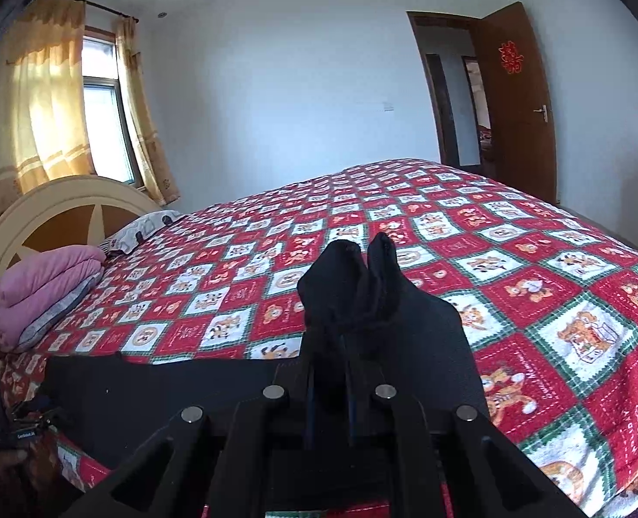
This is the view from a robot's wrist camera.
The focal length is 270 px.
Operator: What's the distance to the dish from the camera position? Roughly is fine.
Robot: not in frame
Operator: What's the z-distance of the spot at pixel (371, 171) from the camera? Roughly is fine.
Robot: roughly 1.3 m
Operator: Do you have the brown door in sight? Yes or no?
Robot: yes
